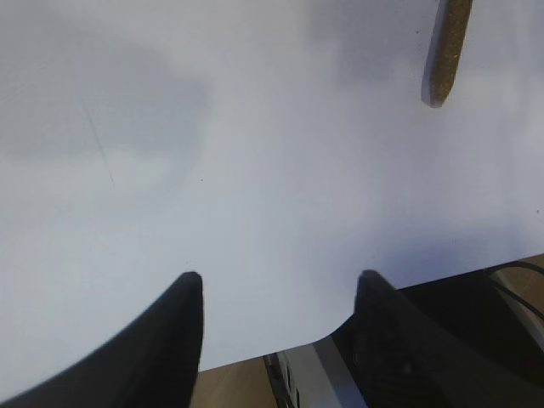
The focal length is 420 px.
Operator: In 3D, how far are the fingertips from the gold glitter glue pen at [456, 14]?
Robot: Roughly 21.7 cm.
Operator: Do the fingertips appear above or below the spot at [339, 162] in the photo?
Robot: Below.
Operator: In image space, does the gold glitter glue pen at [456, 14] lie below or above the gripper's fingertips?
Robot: Above.
